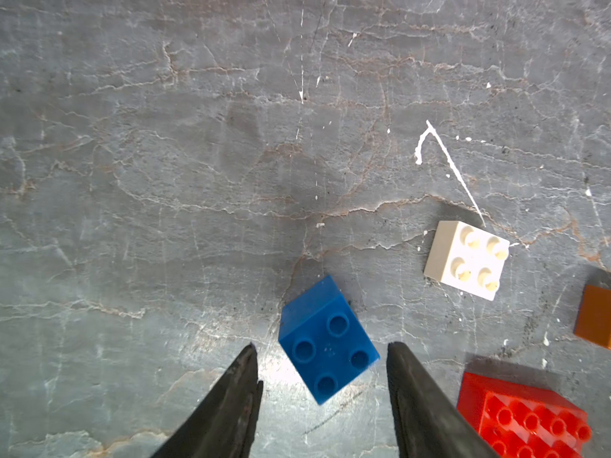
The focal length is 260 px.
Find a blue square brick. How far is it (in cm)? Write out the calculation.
Pixel: (329, 349)
Opposite edges: (291, 361), (357, 319)
Size in pixels = √((357 - 291)² + (361 - 319)²) = 78 px
Physical size ≈ 2.9 cm
Depth = focal length · physical size / size in pixels = 260 · 2.9 / 78 = 9.7 cm
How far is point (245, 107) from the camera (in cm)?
13.9
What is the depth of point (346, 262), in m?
0.14
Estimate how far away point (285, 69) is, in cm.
14.2
